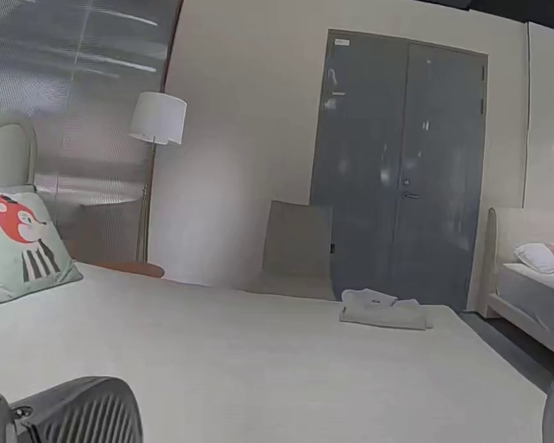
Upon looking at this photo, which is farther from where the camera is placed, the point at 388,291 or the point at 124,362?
the point at 388,291

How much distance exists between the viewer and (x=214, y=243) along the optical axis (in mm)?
2994

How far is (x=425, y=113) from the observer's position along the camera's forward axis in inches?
108.93

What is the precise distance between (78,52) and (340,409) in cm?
223.2

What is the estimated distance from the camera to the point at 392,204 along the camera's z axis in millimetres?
2852

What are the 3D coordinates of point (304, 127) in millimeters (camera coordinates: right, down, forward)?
(214, -762, 2888)

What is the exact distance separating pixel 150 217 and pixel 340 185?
5.322ft

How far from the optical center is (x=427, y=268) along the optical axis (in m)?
2.856

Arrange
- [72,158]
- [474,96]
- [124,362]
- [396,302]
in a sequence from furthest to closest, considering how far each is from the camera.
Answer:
[474,96], [72,158], [396,302], [124,362]

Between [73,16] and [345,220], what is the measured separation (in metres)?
2.418

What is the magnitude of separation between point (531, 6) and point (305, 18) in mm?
2279

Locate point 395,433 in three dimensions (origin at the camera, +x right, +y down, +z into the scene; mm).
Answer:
(193, 379, 554)

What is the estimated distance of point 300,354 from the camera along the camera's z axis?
2.902 feet

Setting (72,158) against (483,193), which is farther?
(483,193)

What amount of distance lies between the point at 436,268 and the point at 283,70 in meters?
2.116

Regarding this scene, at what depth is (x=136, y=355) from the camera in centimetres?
79.1

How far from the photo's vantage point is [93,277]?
4.413 ft

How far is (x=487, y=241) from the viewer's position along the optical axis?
8.872ft

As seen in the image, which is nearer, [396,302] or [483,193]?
[396,302]

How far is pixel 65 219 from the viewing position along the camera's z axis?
6.548ft

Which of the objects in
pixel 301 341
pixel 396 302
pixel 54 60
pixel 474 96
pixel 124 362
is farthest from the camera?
pixel 474 96

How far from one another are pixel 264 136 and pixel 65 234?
1681mm

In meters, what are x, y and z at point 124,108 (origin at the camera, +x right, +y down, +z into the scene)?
(-1.148, -0.801, 2.481)
